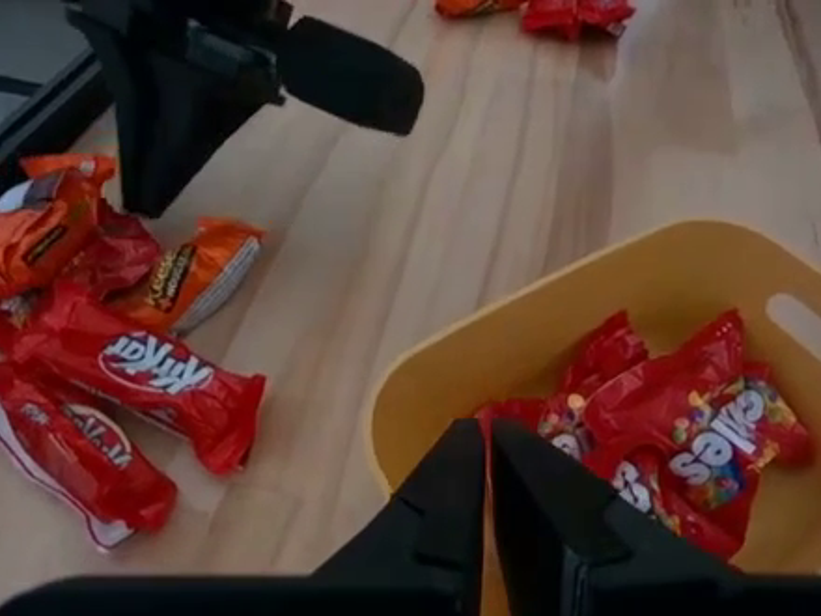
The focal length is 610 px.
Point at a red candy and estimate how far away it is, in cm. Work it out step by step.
Pixel: (133, 364)
Opposite edges: (32, 321), (254, 432)
Span in pixels = sqrt((254 - 32)^2 + (432 - 321)^2) = 248 px
True span ≈ 8.6 cm
Distance from the camera = focal length * true span / span in pixels = 610 * 8.6 / 248 = 21.2 cm
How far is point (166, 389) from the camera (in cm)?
20.0
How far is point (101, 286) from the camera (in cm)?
22.8
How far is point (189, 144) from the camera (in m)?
0.247
